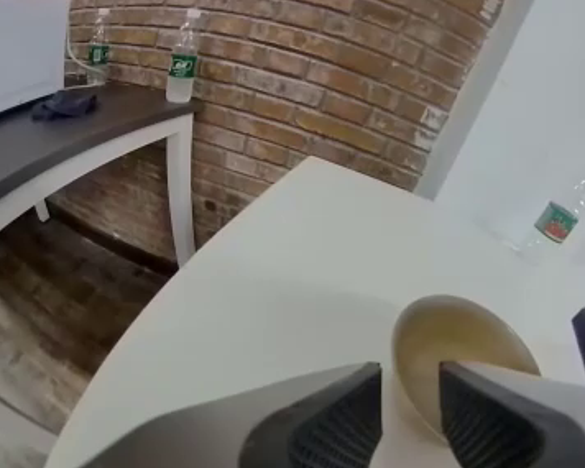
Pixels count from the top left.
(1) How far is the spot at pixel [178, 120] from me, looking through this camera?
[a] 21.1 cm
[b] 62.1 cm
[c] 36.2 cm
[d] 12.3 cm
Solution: [b]
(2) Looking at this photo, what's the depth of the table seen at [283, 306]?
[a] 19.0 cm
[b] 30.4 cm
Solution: [a]
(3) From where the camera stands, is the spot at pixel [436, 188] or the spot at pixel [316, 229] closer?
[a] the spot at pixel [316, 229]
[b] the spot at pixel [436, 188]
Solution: [a]
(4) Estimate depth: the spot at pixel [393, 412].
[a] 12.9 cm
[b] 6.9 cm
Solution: [a]
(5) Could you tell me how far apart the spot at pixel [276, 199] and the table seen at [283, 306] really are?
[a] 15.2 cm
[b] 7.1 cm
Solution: [a]
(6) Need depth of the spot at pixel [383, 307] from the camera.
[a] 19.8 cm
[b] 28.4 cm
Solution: [a]
